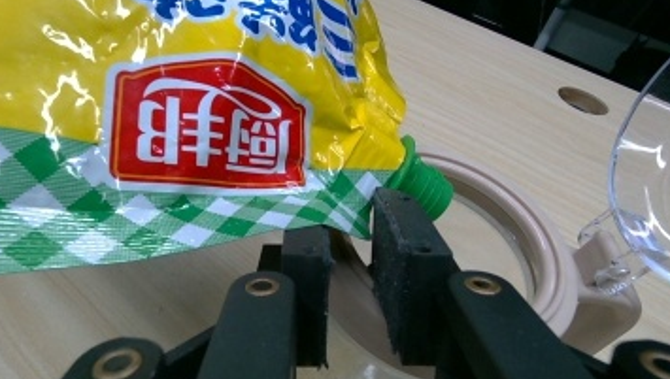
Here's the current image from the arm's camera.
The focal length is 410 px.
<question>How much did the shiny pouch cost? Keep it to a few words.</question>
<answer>Can't tell from the photo.</answer>
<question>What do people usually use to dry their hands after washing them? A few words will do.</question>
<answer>A towel</answer>
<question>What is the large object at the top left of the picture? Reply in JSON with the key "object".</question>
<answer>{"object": "plastic pouch"}</answer>
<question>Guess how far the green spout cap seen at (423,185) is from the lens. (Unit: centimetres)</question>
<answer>Approximately 10.7 cm.</answer>
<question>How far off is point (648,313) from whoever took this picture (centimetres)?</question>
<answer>Roughly 24.2 cm from the viewpoint.</answer>
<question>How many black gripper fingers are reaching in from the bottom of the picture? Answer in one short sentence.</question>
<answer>There are two black gripper fingers.</answer>
